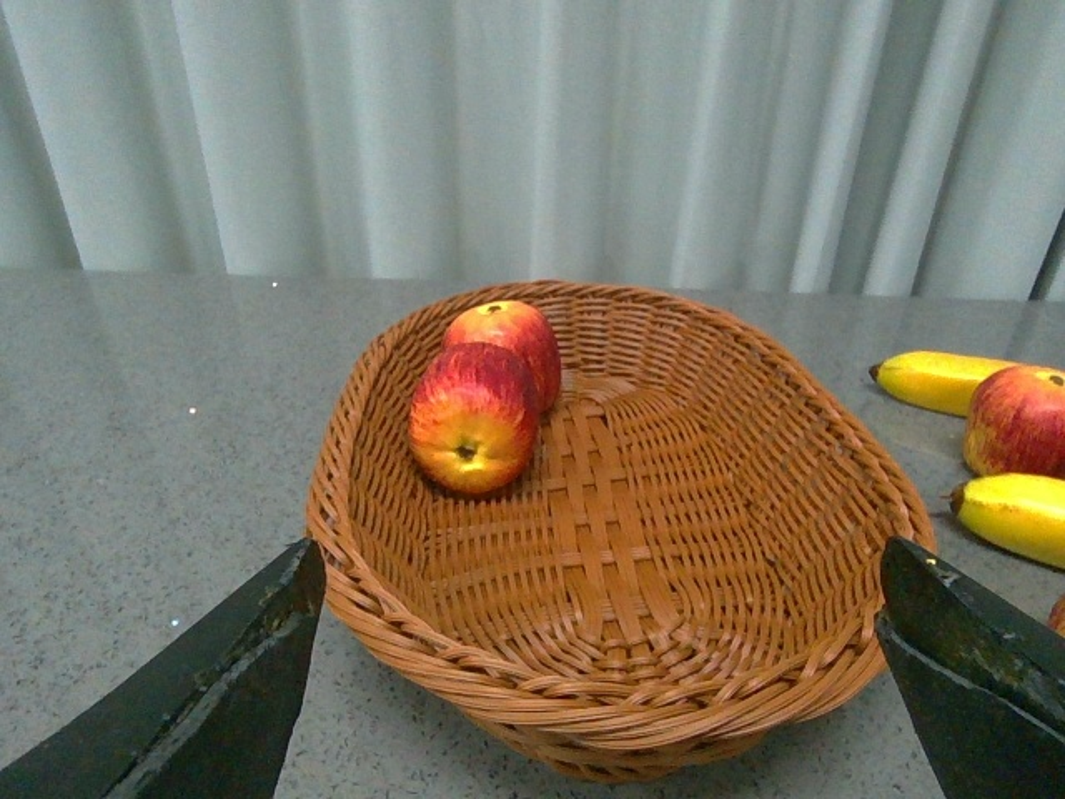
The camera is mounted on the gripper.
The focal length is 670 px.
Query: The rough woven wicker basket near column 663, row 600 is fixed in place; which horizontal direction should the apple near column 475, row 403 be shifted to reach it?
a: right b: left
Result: a
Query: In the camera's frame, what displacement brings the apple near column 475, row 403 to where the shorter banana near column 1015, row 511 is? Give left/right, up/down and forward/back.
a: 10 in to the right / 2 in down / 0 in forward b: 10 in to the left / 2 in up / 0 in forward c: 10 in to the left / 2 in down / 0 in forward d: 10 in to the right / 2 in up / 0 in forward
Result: a
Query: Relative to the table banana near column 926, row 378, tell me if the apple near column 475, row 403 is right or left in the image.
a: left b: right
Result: a
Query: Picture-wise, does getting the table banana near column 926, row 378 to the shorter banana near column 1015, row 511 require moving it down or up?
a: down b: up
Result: a
